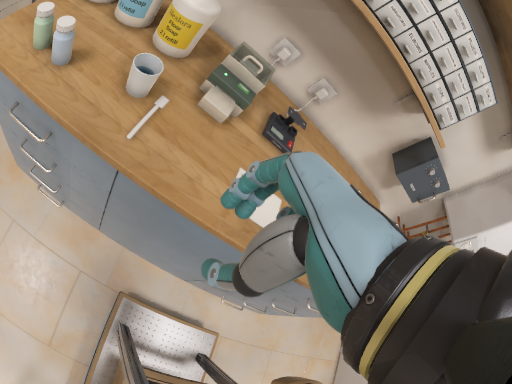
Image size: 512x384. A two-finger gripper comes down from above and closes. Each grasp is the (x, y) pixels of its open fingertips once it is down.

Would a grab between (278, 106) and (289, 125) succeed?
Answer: No

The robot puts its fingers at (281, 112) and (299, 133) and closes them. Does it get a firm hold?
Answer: Yes

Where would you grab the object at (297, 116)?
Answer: [[280, 116], [300, 127]]

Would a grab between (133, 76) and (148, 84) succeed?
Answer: No

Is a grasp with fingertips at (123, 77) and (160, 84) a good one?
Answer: Yes

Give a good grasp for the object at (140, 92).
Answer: [[123, 75], [159, 86]]

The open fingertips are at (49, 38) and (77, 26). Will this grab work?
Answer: Yes

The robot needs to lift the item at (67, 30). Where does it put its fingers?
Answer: [[49, 34], [79, 33]]

